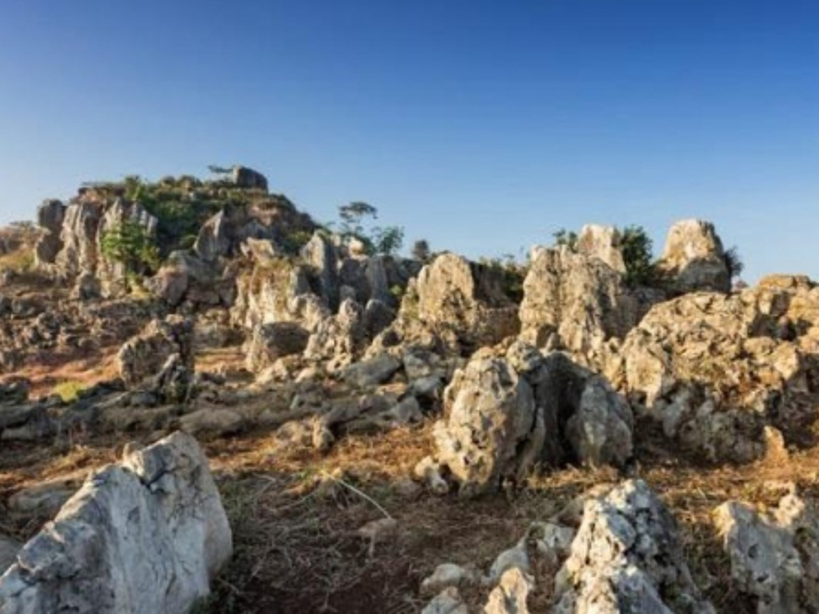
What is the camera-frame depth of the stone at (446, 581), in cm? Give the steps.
Edge pixels: (419, 588), (478, 572)
Real span across the line of sight ≈ 35.9 cm
Span in pixels = √((478 − 419)² + (588 − 572)²) = 61 px
Focal length ≈ 600 px
Distance = focal length × real span / span in pixels = 600 × 35.9 / 61 = 353.1 cm
